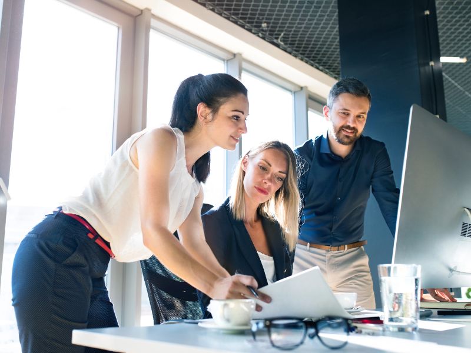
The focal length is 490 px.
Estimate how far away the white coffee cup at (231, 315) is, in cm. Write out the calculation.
Endpoints: (207, 309), (255, 309)
True size: about 7.6 cm
Size in the image = 255 - 207 = 48 px
Depth = focal length * true size / size in the image = 490 * 7.6 / 48 = 77.6 cm
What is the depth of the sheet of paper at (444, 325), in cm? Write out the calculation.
Endpoints: (419, 320), (465, 326)
True size: about 9.1 cm
Size in the image = sqrt((465 - 419)^2 + (326 - 320)^2) = 46 px
Depth = focal length * true size / size in the image = 490 * 9.1 / 46 = 96.9 cm
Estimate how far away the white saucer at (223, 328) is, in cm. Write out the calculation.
Endpoints: (197, 323), (249, 330)
True size: about 8.1 cm
Size in the image = sqrt((249 - 197)^2 + (330 - 323)^2) = 52 px
Depth = focal length * true size / size in the image = 490 * 8.1 / 52 = 76.3 cm
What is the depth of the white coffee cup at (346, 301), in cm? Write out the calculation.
Endpoints: (334, 294), (356, 294)
True size: about 5.7 cm
Size in the image = 356 - 334 = 22 px
Depth = focal length * true size / size in the image = 490 * 5.7 / 22 = 127.0 cm
